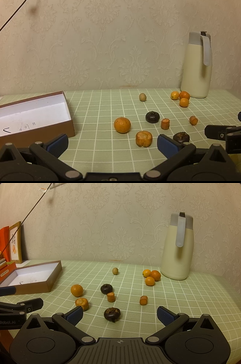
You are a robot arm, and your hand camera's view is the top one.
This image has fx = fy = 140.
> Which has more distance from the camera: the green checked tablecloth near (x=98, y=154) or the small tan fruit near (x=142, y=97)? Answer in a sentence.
The small tan fruit is deeper.
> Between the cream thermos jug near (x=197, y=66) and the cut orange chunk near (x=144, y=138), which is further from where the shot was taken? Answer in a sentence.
It's the cream thermos jug.
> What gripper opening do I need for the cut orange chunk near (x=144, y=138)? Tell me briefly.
Close to 3.5 centimetres.
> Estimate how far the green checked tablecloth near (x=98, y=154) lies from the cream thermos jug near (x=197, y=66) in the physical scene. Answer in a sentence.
The distance is about 46.0 centimetres.
